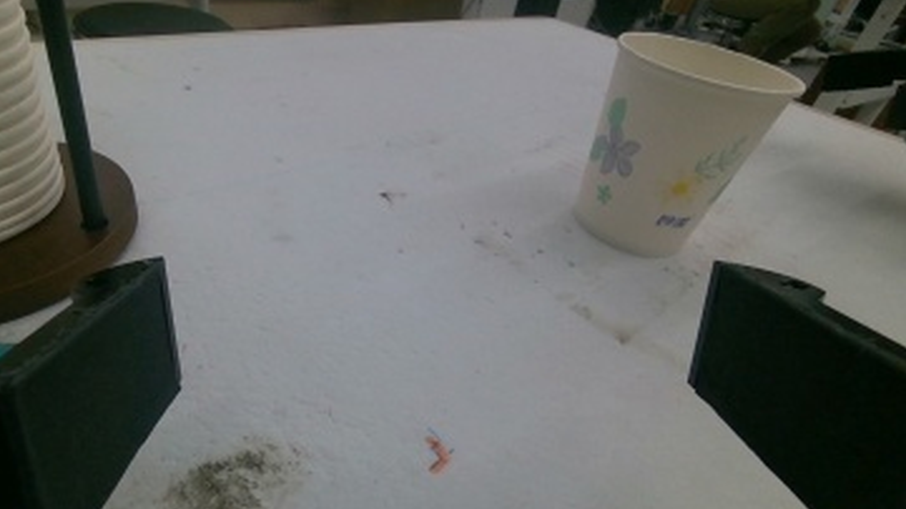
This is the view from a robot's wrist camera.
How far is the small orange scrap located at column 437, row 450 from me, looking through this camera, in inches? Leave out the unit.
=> 5.7
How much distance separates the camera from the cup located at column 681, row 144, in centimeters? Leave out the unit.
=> 20.8
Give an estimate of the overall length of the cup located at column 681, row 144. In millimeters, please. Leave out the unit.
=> 96
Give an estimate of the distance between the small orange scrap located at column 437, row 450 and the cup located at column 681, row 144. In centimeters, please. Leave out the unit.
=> 15.3
